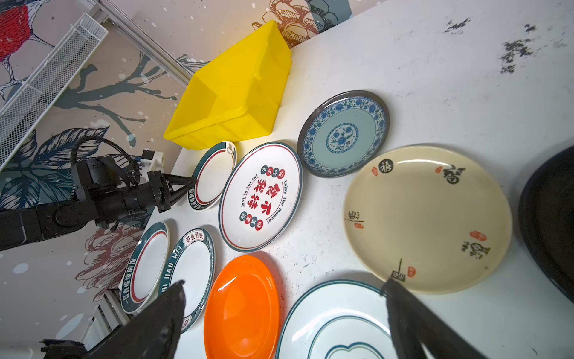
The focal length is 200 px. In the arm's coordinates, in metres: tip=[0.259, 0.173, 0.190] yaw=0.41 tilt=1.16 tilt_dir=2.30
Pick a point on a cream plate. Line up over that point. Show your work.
Cream plate: at (427, 217)
Where the gripper would land: (380, 306)
Error right in the picture ~ 0.070 m
Error up in the picture ~ 0.076 m
Picture right, in the arm's axes = (cos(yaw), sin(yaw)) = (cos(0.41), sin(0.41)) = (0.917, 0.399)
Picture up, in the arm's axes = (-sin(yaw), cos(yaw)) = (-0.399, 0.917)
Move = error right * picture right + error up * picture up = 0.070 * (0.917, 0.399) + 0.076 * (-0.399, 0.917) = (0.034, 0.098) m
Goal = tip + move = (0.259, 0.173) + (0.034, 0.098) = (0.293, 0.271) m
Distance to move = sqrt(0.034**2 + 0.098**2) = 0.104 m
Already lined up (within 0.02 m)? 0.104 >= 0.02, so no
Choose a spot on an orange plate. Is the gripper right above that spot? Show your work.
Orange plate: at (242, 310)
Where the gripper would land: (380, 306)
Error right in the picture ~ -0.203 m
Error up in the picture ~ 0.001 m
Picture right, in the arm's axes = (cos(yaw), sin(yaw)) = (cos(0.41), sin(0.41)) = (0.917, 0.399)
Picture up, in the arm's axes = (-sin(yaw), cos(yaw)) = (-0.399, 0.917)
Move = error right * picture right + error up * picture up = -0.203 * (0.917, 0.399) + 0.001 * (-0.399, 0.917) = (-0.187, -0.080) m
Goal = tip + move = (0.259, 0.173) + (-0.187, -0.080) = (0.072, 0.093) m
Distance to move = sqrt((-0.187)**2 + (-0.080)**2) = 0.203 m
Lined up (within 0.02 m)? 0.203 >= 0.02, so no
